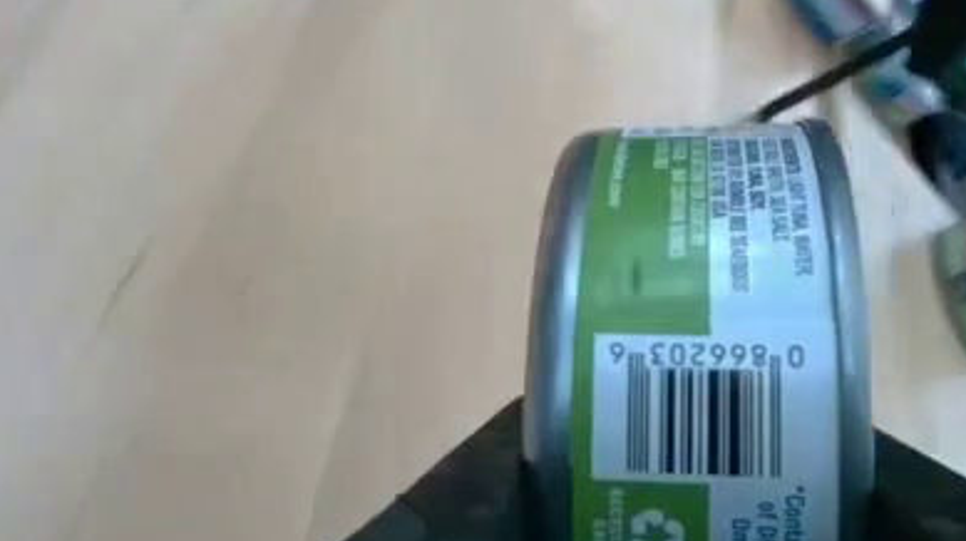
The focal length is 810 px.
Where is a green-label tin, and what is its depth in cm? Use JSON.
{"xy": [699, 428], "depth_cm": 8.7}
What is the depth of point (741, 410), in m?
0.086
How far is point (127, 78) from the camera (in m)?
0.190
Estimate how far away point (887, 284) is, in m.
0.381
